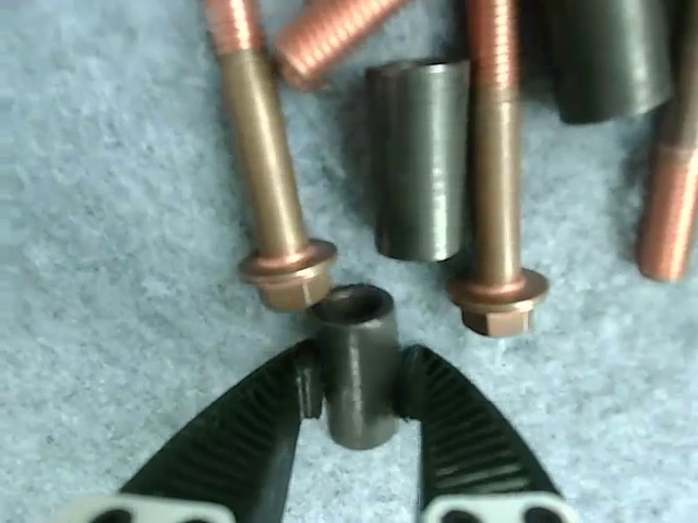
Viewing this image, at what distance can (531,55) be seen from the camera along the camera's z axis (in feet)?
0.282

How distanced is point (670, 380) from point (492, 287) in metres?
0.054

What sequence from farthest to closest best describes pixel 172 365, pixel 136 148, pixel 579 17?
pixel 172 365 → pixel 136 148 → pixel 579 17

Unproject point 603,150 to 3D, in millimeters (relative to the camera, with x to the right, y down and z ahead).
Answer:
(45, -21, 93)

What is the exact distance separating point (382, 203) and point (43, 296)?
0.081 m

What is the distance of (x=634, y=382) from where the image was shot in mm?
115

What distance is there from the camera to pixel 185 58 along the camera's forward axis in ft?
0.289

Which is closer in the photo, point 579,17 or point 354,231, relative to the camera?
point 579,17

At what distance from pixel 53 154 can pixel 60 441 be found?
79 millimetres

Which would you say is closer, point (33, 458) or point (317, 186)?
point (317, 186)

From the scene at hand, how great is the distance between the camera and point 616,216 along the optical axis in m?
0.098

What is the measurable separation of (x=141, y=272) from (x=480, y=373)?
3.14 inches

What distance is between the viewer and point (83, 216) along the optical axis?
0.335 feet

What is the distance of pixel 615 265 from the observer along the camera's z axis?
103 millimetres

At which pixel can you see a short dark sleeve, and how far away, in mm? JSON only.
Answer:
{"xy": [360, 360], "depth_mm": 101}

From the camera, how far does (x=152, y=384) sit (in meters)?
0.120

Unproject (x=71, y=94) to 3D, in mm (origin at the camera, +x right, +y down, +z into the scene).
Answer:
(-54, -31, 91)

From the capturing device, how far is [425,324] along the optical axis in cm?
11.0
